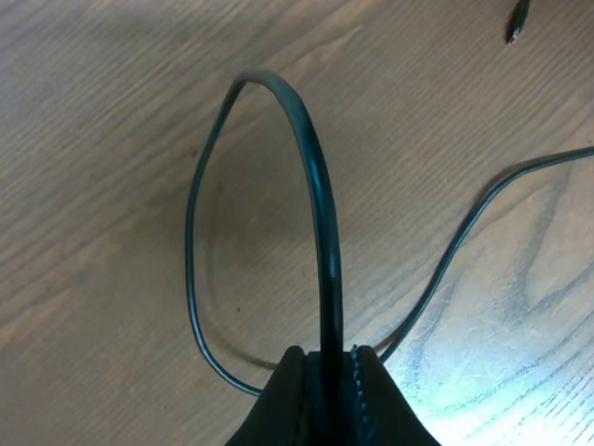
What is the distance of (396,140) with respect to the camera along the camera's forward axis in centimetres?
28.6

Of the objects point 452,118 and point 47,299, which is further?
point 47,299

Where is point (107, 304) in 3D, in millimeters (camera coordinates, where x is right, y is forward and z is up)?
(-136, 300, -58)

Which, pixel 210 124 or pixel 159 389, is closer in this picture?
pixel 159 389

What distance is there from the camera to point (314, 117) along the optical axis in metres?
0.298

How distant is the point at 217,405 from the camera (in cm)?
27.9

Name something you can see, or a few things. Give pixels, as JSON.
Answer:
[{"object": "long black cable", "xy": [327, 212]}]

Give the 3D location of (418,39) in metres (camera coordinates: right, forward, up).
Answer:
(0.092, 0.295, 0.139)

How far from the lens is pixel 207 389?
281 millimetres

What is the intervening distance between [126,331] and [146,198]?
0.096m

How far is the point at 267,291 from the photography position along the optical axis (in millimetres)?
285

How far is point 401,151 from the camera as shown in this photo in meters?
0.285

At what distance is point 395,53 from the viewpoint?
0.296 m

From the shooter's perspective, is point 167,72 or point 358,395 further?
point 167,72

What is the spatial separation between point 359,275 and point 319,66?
0.522 feet

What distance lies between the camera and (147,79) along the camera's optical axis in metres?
0.322

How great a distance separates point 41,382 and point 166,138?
19.6 cm

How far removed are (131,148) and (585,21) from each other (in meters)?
0.354
